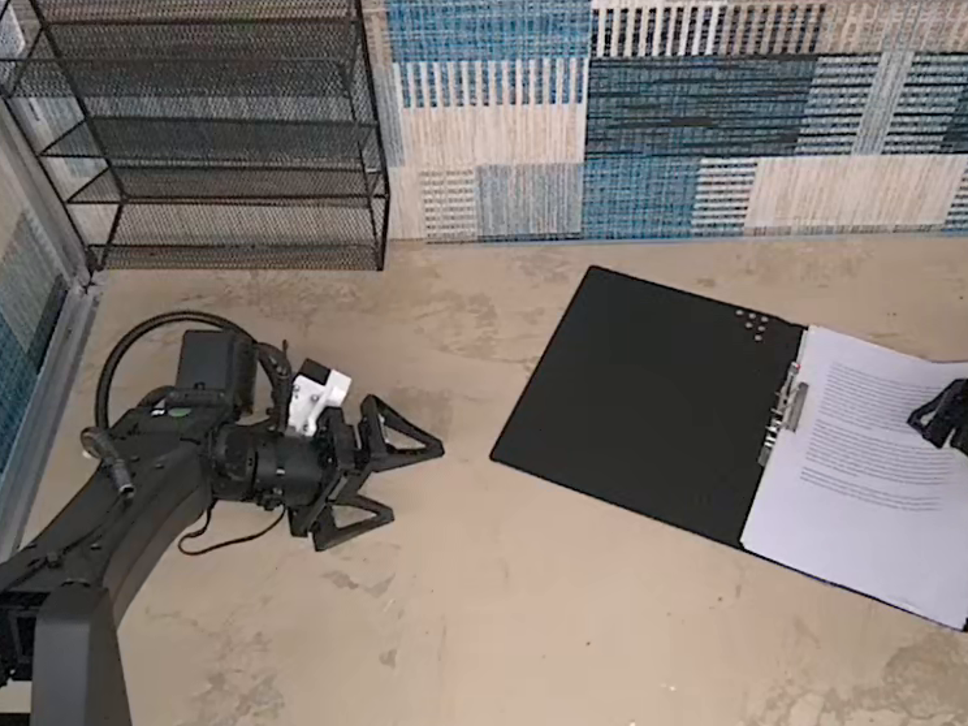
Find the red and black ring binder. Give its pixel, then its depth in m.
(687, 366), 1.119 m
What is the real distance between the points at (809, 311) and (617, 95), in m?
0.339
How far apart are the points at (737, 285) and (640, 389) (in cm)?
20.7
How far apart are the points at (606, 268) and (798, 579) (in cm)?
44.7
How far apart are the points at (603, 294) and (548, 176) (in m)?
0.158
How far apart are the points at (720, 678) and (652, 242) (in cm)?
58.1
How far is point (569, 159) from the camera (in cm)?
117.7
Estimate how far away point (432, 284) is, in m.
1.210
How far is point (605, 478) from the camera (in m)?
1.015
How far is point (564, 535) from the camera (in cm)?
99.6
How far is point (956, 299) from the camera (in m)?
1.179
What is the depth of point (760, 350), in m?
1.130
